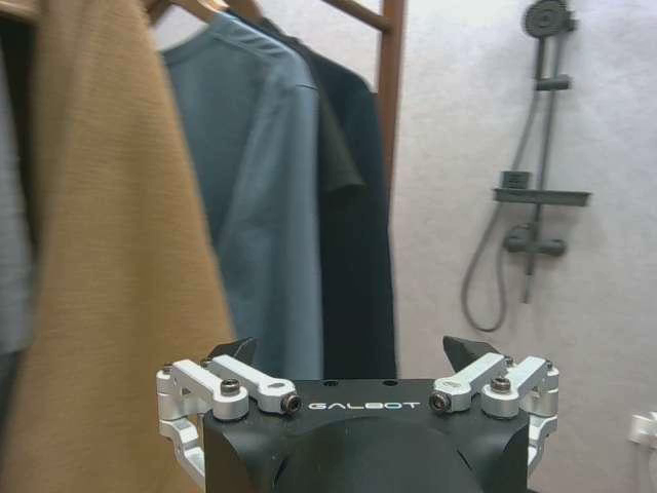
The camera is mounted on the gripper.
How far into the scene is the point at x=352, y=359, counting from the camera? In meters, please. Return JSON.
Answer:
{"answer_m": 0.456}
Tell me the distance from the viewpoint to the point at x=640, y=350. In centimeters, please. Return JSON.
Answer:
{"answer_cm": 127.1}
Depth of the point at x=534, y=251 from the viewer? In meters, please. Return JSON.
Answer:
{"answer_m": 1.315}
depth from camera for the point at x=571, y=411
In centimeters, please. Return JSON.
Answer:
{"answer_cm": 137.1}
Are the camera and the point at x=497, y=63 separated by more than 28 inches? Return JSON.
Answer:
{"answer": true}
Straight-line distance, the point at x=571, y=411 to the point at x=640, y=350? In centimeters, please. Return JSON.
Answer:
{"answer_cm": 29.6}
